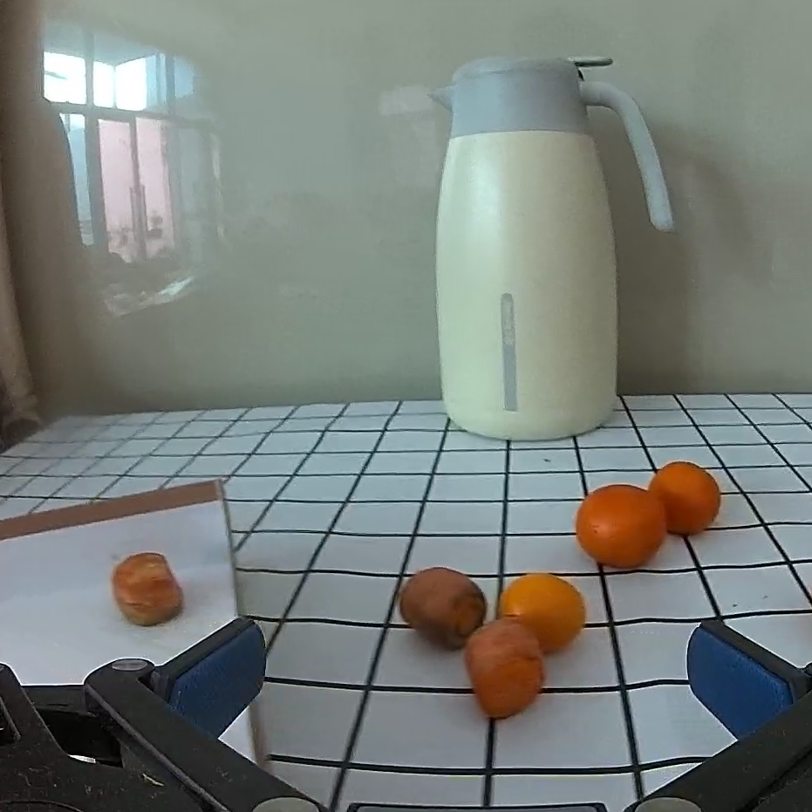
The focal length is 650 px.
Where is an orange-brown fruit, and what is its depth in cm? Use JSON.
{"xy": [504, 666], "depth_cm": 20.7}
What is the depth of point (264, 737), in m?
0.205
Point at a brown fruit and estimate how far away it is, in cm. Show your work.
Pixel: (443, 607)
Edge pixels: (417, 634), (467, 576)
Size in pixels = sqrt((467 - 417)**2 + (634 - 576)**2) = 77 px
Physical size ~ 3.0 cm
Depth = focal length * physical size / size in pixels = 650 * 3.0 / 77 = 25.3 cm
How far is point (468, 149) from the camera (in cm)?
40.2
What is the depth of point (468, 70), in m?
0.385
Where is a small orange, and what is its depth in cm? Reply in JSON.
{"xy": [543, 611], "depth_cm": 23.4}
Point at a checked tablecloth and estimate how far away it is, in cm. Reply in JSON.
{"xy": [783, 460], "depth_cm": 40.5}
